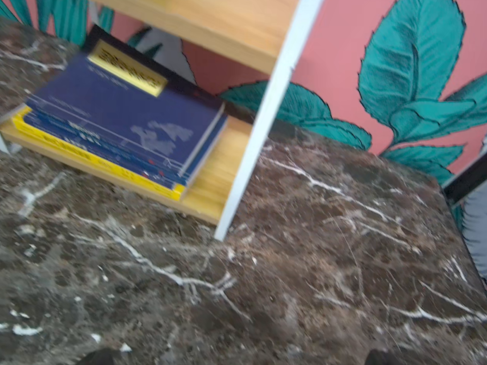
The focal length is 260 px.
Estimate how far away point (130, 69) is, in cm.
33.2
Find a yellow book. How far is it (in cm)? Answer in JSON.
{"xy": [57, 146], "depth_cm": 30.2}
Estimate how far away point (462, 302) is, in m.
0.372
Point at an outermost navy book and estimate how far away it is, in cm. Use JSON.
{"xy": [117, 96], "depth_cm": 31.2}
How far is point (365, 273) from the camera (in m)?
0.360
